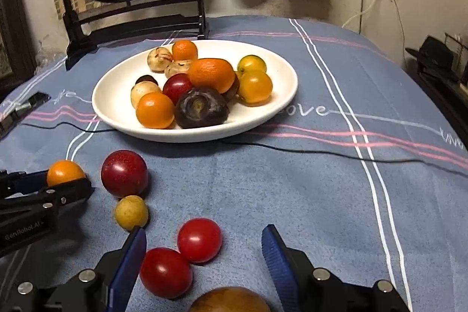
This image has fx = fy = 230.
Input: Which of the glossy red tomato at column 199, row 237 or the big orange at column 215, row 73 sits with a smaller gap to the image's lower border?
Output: the glossy red tomato
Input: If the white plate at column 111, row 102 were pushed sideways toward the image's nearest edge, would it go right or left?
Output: left
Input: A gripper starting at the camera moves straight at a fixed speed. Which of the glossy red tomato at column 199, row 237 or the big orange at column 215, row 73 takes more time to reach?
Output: the big orange
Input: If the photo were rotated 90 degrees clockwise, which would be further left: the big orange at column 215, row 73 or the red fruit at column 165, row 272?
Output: the red fruit
